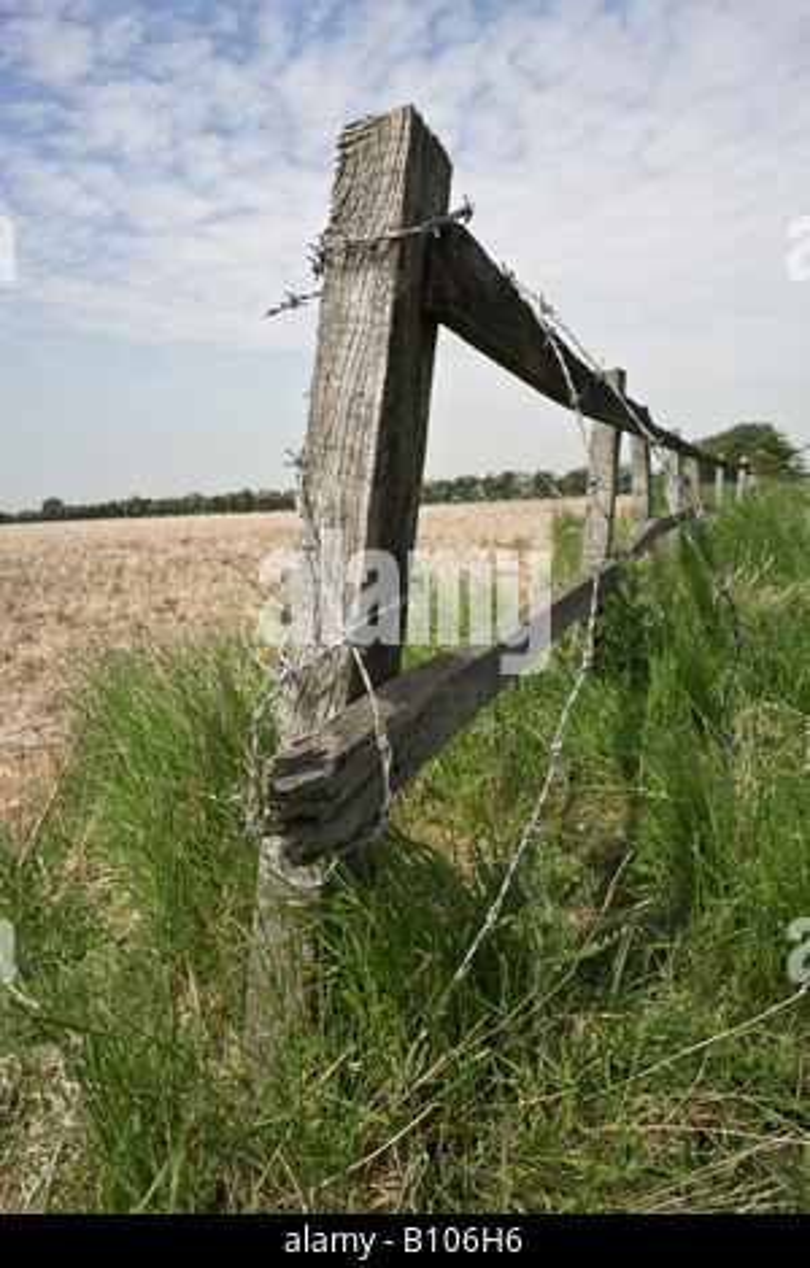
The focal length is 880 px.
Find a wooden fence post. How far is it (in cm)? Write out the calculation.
Pixel: (352, 478)
Endpoints: (263, 1053), (409, 106)
Apparent span = sqrt((409 - 263)^2 + (1053 - 106)^2) = 958 px
Real span: about 115.0 cm
Distance = focal length * real span / apparent span = 880 * 115.0 / 958 = 105.6 cm
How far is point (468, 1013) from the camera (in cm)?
114.0
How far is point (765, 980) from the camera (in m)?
1.294
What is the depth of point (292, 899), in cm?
111.1
